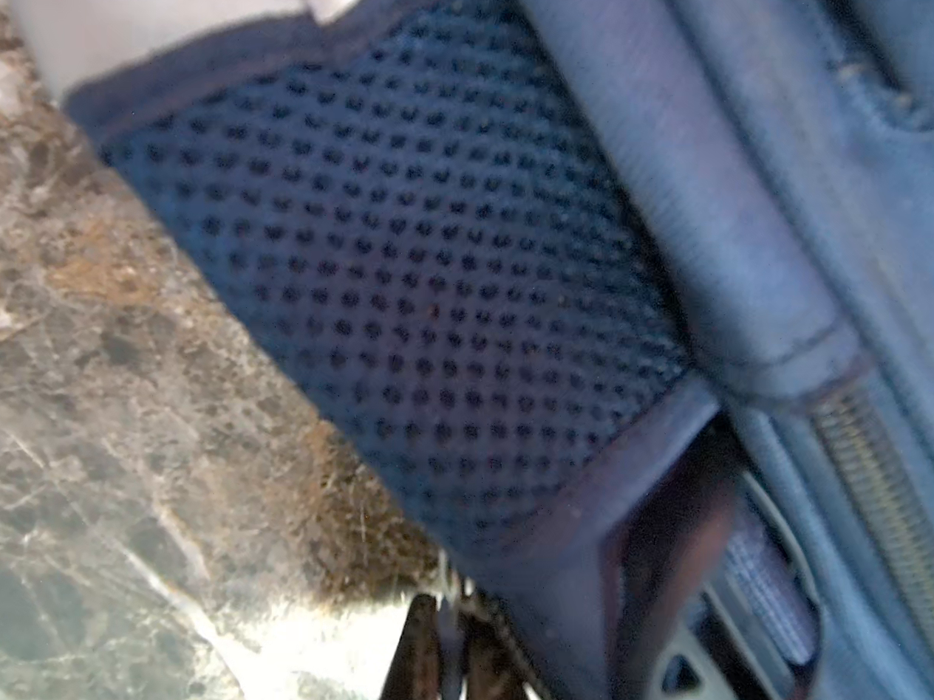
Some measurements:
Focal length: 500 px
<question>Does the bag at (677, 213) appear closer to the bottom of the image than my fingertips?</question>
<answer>no</answer>
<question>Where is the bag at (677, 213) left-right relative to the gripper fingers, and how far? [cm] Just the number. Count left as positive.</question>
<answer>-2.7</answer>
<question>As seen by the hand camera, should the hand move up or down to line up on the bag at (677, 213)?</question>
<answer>up</answer>
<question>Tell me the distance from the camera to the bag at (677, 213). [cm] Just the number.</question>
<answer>5.7</answer>
